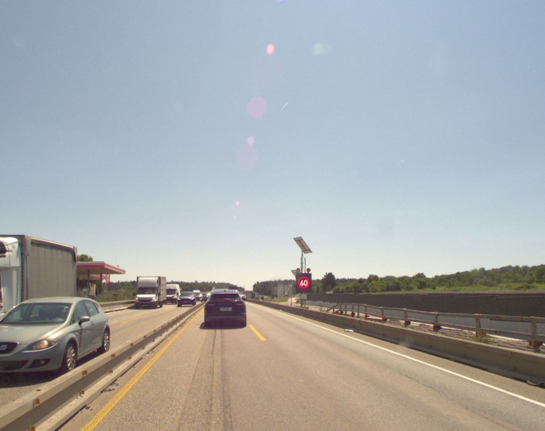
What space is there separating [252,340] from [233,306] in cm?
415

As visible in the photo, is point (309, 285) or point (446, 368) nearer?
point (446, 368)

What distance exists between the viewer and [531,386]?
7013 millimetres

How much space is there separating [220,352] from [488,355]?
571 centimetres

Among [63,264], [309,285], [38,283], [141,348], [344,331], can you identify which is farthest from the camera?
[309,285]

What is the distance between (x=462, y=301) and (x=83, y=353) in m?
68.0

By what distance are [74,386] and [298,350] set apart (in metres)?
6.35

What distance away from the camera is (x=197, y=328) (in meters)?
16.0

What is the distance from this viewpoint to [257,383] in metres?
6.39

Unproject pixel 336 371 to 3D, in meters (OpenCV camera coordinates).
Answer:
(1.17, 2.83, 7.57)

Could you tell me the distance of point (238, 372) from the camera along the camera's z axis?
7.36m

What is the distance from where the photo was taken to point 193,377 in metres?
6.90

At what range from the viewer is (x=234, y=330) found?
15246 millimetres

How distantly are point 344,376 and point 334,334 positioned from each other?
7604 mm

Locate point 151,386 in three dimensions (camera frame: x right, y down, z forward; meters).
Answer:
(-1.92, 2.65, 6.10)

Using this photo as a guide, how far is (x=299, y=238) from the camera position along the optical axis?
36955 mm

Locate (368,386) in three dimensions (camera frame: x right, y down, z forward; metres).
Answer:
(1.49, 2.62, 6.40)

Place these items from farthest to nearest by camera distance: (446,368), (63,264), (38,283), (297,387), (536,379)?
(63,264), (38,283), (446,368), (536,379), (297,387)

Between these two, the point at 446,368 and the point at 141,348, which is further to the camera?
the point at 141,348

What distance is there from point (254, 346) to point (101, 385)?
18.6 feet

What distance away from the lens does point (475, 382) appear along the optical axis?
703cm

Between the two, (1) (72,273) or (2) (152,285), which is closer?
(1) (72,273)

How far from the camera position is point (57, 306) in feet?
28.4
